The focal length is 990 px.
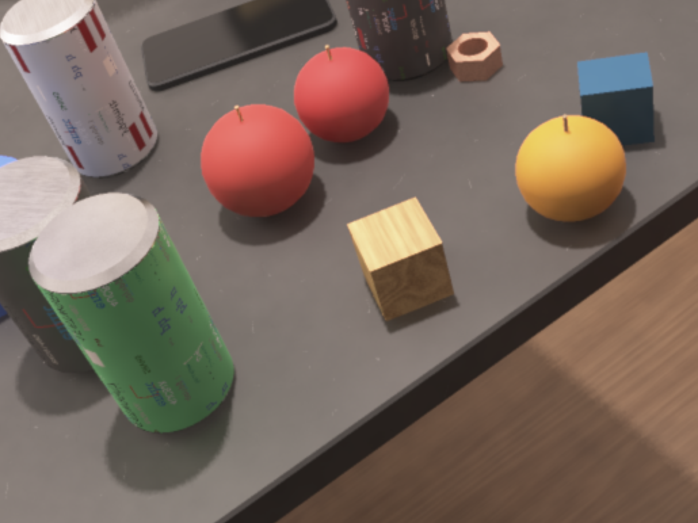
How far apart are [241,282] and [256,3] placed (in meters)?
0.31

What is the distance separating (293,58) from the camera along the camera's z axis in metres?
0.75

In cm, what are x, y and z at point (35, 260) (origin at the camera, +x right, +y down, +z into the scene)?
(-14.7, 0.0, 46.0)

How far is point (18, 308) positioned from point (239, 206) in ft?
0.48

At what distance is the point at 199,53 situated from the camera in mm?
775

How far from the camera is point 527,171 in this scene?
1.780ft

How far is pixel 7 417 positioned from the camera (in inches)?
22.19

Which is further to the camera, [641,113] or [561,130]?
[641,113]

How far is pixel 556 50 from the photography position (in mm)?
681

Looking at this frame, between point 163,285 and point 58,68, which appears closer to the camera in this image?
point 163,285

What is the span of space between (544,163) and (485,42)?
0.18 metres

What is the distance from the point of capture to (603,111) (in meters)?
0.58

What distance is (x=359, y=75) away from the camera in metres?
0.63

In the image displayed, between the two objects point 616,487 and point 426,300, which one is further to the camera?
point 616,487

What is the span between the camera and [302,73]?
0.64 meters

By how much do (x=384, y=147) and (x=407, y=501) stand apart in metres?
0.78

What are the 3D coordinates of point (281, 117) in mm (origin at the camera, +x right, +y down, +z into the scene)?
(-41, -88, 602)

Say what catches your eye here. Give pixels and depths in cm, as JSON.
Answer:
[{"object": "block", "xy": [401, 259], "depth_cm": 52.0}, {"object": "can", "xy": [133, 310], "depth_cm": 45.9}, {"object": "nut", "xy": [475, 57], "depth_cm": 66.9}]
